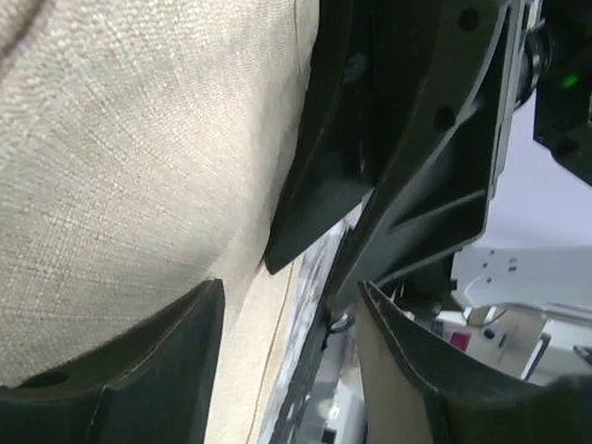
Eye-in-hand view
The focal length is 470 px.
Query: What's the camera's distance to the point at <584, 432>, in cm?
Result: Maybe 3.1 cm.
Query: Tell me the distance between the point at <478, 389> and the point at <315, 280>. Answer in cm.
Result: My estimate is 34.6 cm.
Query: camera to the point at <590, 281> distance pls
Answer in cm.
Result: 45.2 cm or so.
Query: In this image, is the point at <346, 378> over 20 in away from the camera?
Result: Yes
